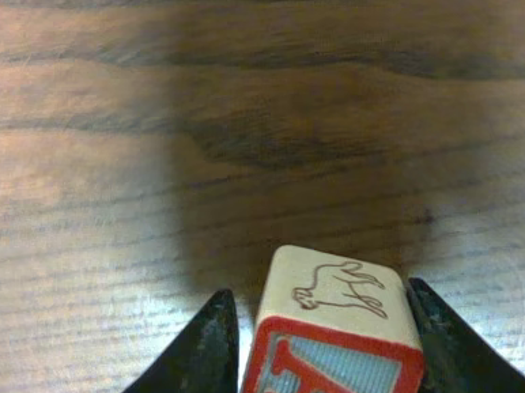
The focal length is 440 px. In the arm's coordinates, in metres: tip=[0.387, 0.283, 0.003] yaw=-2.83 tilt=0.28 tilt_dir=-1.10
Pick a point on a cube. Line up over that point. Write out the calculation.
Cube: at (332, 356)
Where the gripper would land: (308, 325)
Gap right in the image ≈ 0.005 m
Gap up in the image ≈ 0.005 m, ignoring height (the point only appears below the landing spot because of the viewpoint)
Image right, in the arm's axes = (cos(yaw), sin(yaw)) = (cos(-2.83), sin(-2.83)) = (-0.952, -0.307)
Image up, in the arm's axes = (-sin(yaw), cos(yaw)) = (0.307, -0.952)
Move = gap right · image right + gap up · image up = 0.005 · (-0.952, -0.307) + 0.005 · (0.307, -0.952) = (-0.003, -0.006) m
Target = tip + move = (0.387, 0.283) + (-0.003, -0.006) = (0.384, 0.277) m
Length of the move = √((-0.003)² + (-0.006)²) = 0.007 m
Lined up to begin with (within 0.02 m)? 0.007 < 0.02, so yes
